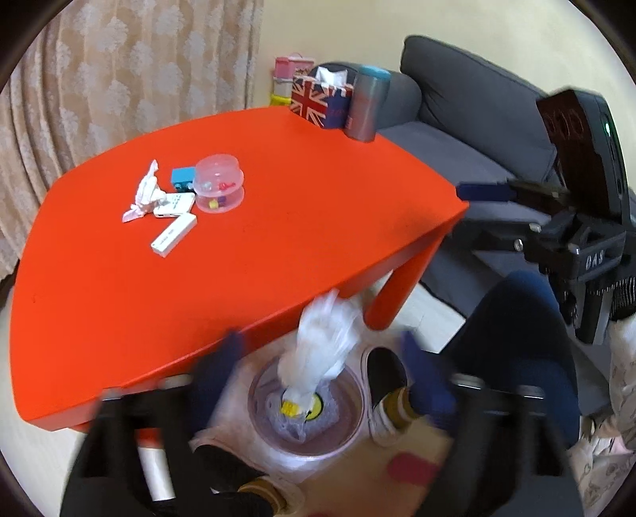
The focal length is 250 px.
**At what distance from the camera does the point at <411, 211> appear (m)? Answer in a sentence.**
I'd say 0.309 meters.

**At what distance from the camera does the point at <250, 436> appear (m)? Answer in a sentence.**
I'd say 0.474 meters.

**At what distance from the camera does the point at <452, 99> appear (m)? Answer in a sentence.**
I'd say 0.722 meters.

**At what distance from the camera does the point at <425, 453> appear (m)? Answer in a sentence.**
I'd say 0.481 meters.

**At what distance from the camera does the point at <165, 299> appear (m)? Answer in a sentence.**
I'd say 0.178 meters.

